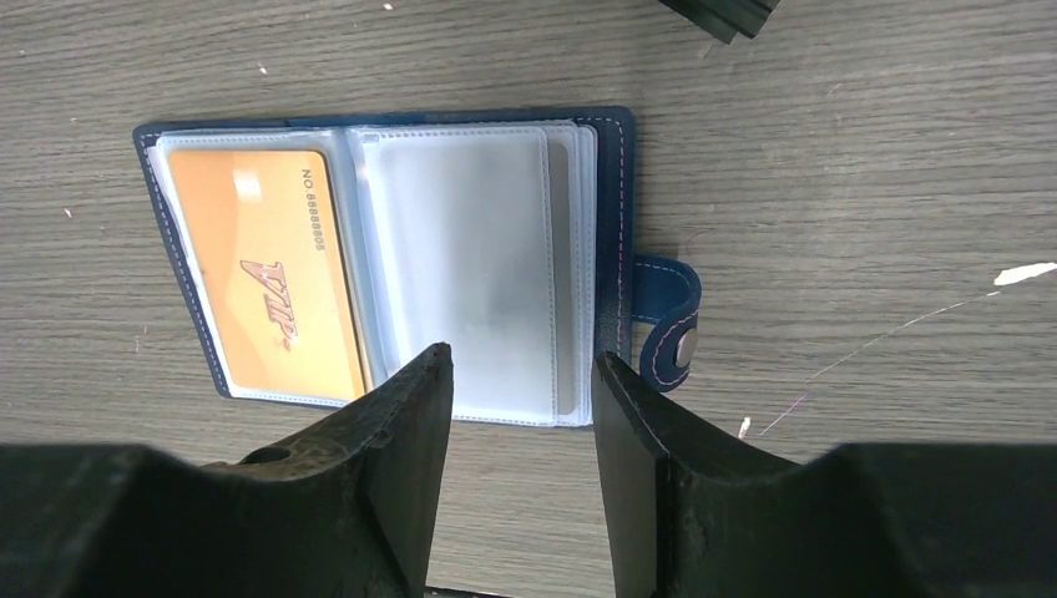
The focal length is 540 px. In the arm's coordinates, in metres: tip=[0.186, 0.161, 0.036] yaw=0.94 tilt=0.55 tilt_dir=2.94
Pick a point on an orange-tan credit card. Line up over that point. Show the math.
Orange-tan credit card: at (254, 193)
Where the gripper would land: (535, 334)
Offset right in the picture ≈ -0.088 m
Offset up in the picture ≈ 0.039 m
Picture right, in the arm's axes = (cos(yaw), sin(yaw)) = (cos(0.94), sin(0.94)) = (0.590, 0.808)
Picture up, in the arm's axes = (-sin(yaw), cos(yaw)) = (-0.808, 0.590)
Move = offset right × picture right + offset up × picture up = -0.088 × (0.590, 0.808) + 0.039 × (-0.808, 0.590) = (-0.083, -0.048) m
New position = tip + move = (0.186, 0.161) + (-0.083, -0.048) = (0.103, 0.113) m
Length of the move = √((-0.083)² + (-0.048)²) = 0.096 m
Lined up before moving (within 0.02 m)? 0.096 ≥ 0.02, so no
